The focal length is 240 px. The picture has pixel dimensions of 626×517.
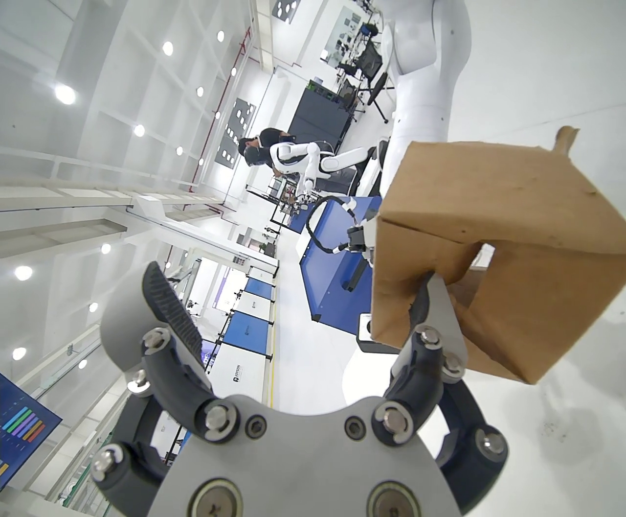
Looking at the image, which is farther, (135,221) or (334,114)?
(135,221)

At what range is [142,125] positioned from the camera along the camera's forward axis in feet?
21.602

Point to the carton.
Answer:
[490, 236]

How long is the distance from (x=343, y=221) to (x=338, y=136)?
6.510m

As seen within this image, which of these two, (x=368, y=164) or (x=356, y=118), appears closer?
(x=368, y=164)

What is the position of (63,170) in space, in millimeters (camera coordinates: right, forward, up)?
(-5815, 5228, 2271)

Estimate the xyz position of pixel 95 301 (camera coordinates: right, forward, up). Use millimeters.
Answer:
(-5792, 6192, -1005)

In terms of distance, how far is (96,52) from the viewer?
14.724 ft

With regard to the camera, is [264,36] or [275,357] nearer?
[275,357]

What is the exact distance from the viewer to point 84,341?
13.791ft

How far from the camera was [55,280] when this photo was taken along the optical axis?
4972 mm

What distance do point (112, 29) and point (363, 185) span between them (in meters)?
6.908

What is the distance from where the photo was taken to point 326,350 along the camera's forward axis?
2602 mm

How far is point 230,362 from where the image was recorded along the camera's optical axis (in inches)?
160.99

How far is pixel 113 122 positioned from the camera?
572.7 centimetres

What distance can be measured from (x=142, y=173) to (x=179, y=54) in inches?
144.56

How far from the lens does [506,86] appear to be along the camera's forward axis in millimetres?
1425

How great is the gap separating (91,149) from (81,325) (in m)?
4.544
